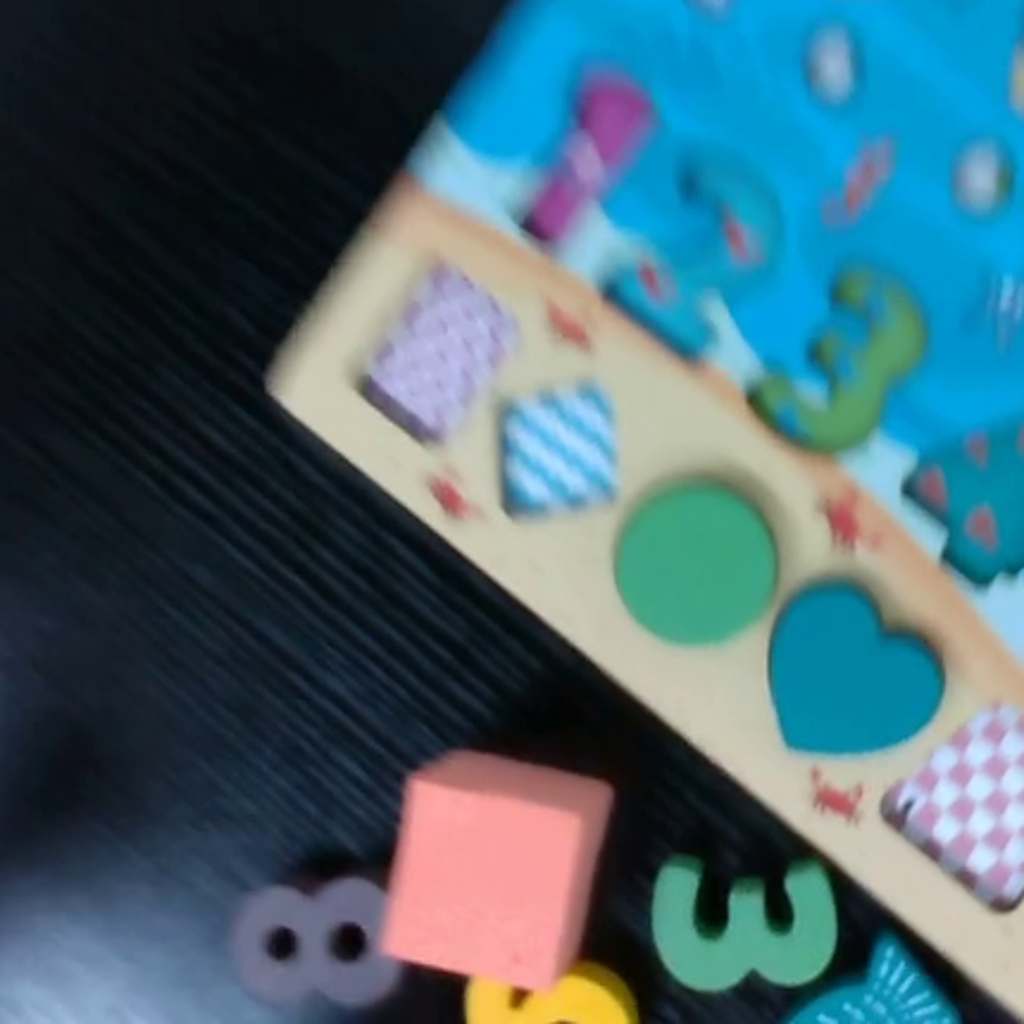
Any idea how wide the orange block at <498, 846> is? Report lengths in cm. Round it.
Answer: 4 cm or so.
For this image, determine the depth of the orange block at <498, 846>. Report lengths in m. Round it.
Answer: It's roughly 0.30 m from the lens.
